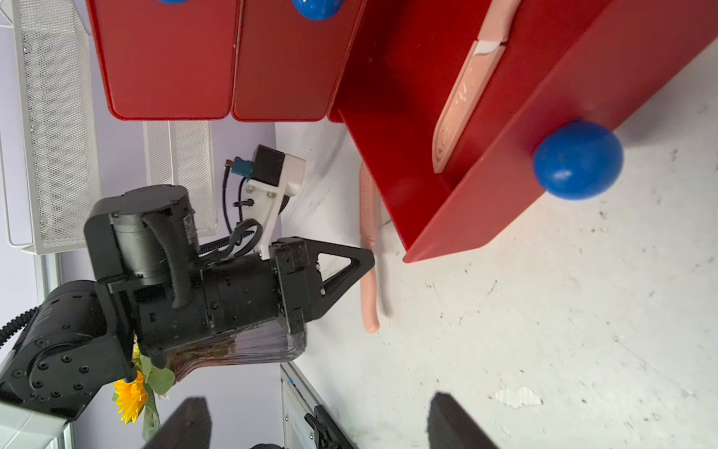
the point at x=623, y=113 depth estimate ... 16.9 cm
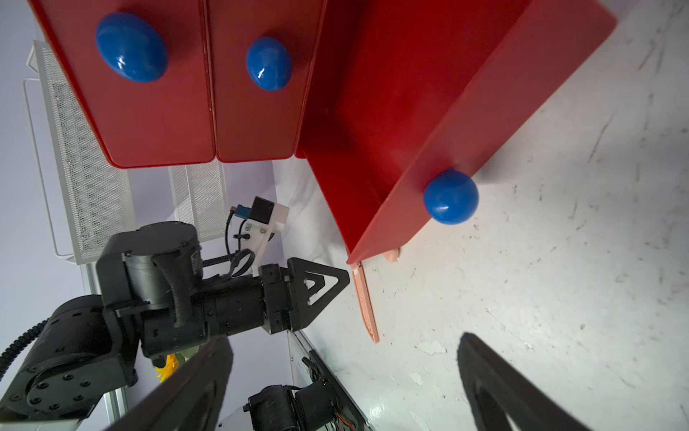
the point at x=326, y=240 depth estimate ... 39.6 cm
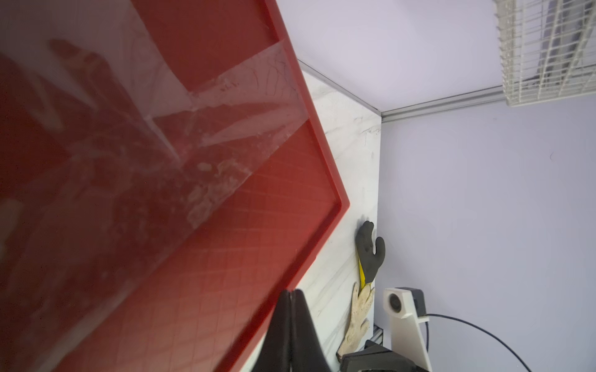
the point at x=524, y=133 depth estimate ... 52.4 cm
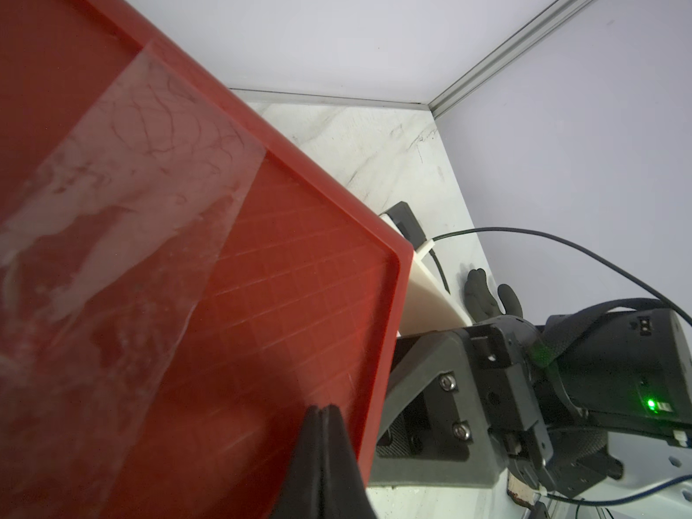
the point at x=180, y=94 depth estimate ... 9.3 cm
